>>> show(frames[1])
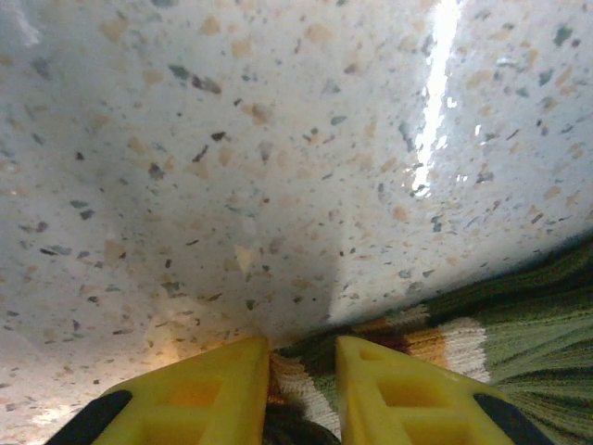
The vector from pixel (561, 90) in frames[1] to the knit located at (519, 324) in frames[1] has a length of 6 cm.
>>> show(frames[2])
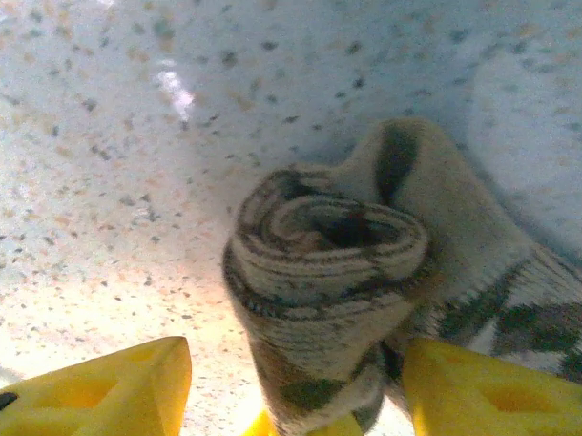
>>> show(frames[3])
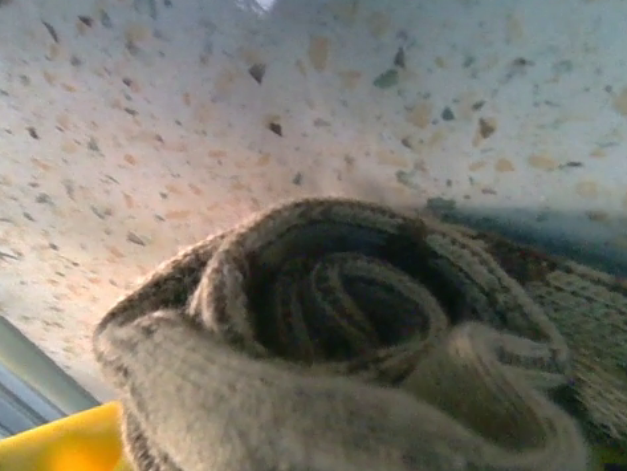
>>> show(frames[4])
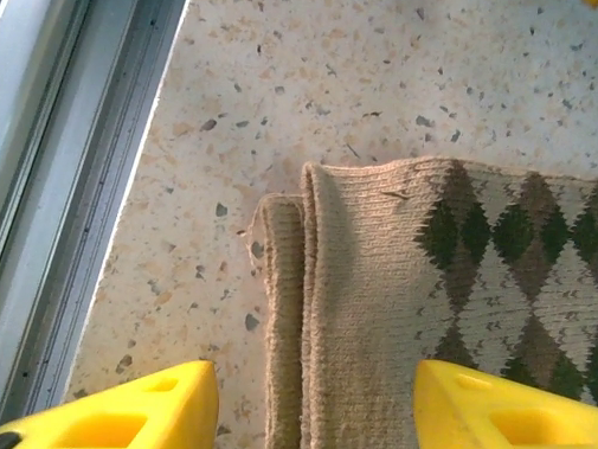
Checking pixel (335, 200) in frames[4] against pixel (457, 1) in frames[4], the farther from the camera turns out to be pixel (457, 1) in frames[4].
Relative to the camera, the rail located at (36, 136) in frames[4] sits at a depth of 10 cm.
